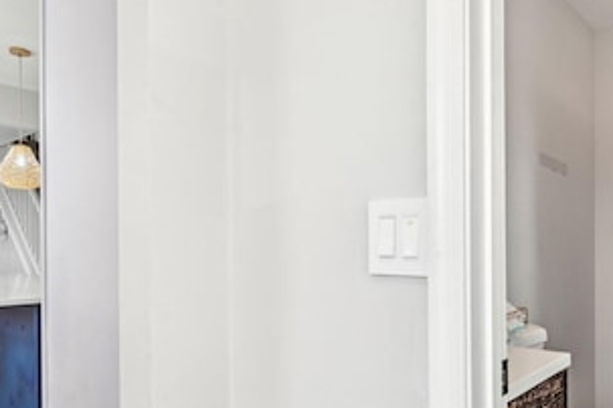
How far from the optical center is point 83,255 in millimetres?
1502

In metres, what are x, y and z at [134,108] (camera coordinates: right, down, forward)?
(-0.31, -0.17, 1.10)

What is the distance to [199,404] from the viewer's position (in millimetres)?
1076

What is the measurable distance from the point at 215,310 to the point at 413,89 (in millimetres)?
589

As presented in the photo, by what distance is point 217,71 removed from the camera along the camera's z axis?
3.86ft

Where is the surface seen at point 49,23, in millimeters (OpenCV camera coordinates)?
(-719, -509, 1740)

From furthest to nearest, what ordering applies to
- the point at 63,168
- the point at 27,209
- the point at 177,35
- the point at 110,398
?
the point at 27,209 > the point at 63,168 > the point at 110,398 > the point at 177,35

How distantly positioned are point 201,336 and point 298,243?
273mm

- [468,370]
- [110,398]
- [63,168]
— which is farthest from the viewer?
[63,168]

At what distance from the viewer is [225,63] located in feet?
3.90

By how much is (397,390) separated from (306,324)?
0.23 m

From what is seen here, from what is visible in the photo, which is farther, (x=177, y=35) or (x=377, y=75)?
(x=177, y=35)

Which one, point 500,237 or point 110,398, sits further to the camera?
point 110,398

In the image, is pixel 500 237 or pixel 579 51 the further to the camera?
pixel 579 51

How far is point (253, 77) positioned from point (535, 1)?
6.04ft

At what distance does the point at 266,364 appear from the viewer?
3.54ft

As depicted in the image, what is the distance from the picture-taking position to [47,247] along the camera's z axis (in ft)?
5.55

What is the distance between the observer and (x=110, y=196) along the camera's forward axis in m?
1.41

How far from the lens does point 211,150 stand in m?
1.15

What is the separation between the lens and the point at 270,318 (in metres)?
1.08

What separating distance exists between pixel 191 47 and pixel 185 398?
0.69 meters

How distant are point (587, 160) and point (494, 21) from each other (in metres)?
2.38

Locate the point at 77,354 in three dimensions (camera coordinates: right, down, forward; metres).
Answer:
(-0.59, 0.41, 1.50)
